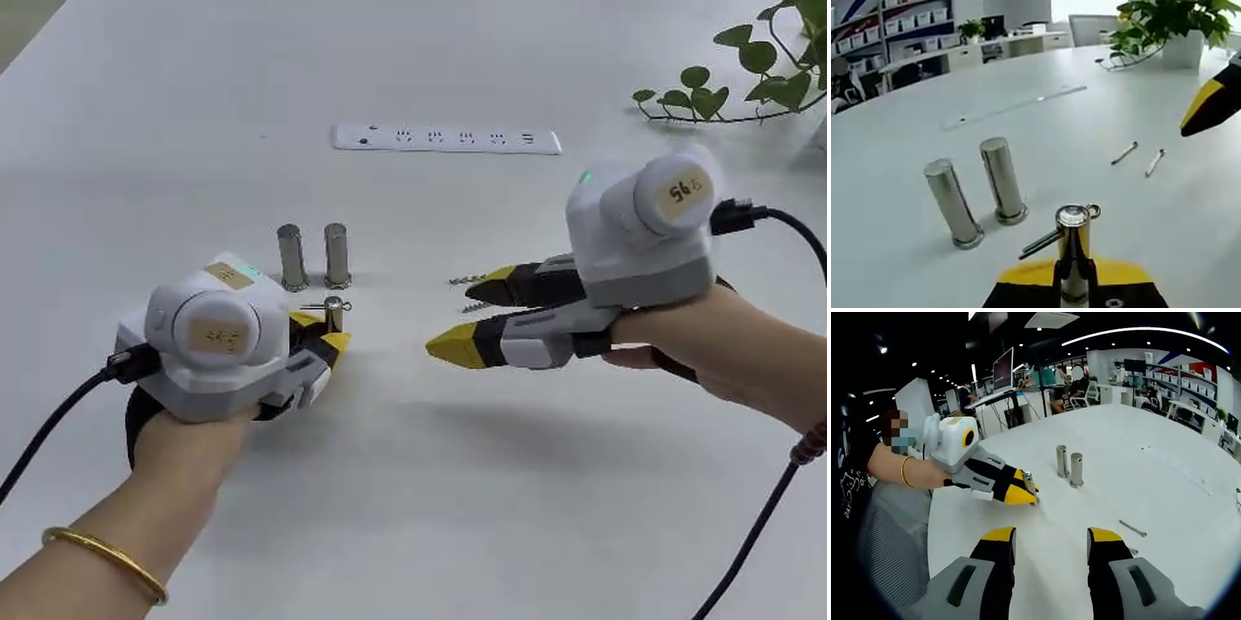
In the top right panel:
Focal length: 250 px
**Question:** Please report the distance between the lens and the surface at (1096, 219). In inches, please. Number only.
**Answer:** 7.0

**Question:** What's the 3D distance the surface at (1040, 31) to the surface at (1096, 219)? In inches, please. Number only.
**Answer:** 155.2

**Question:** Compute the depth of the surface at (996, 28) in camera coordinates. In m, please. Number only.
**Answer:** 3.395

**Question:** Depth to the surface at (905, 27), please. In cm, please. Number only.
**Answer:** 395.1

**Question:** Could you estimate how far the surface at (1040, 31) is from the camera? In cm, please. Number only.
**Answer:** 359.4

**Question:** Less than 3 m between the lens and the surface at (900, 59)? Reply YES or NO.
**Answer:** NO.

